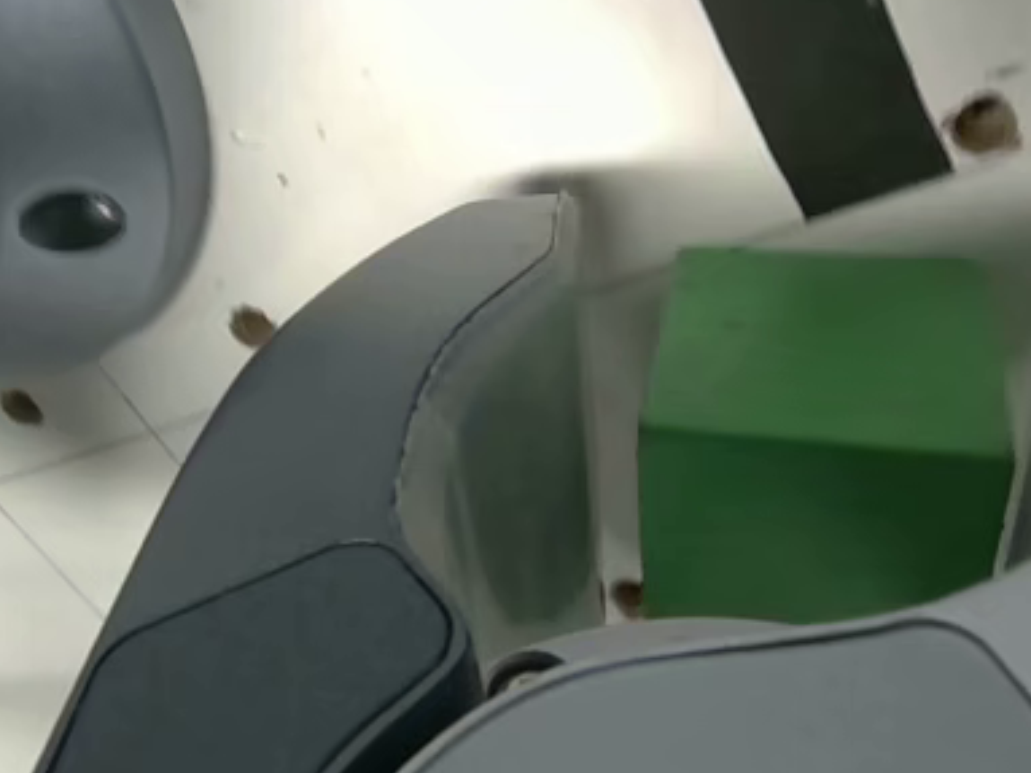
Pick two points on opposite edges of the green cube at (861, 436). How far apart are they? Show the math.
True size ≈ 4.0 cm
Opposite edges: (642, 436), (1010, 436)
Apparent size = 1010 - 642 = 368 px
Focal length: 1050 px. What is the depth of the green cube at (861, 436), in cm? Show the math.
Depth = focal length · true size / apparent size = 1050 · 4.0 / 368 = 11.4 cm
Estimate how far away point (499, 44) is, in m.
0.138
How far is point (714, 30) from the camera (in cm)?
13.1
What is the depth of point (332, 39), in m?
0.142
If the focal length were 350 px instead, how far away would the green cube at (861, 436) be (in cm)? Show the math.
Depth = focal length · true size / apparent size = 350 · 4.0 / 368 = 3.8 cm
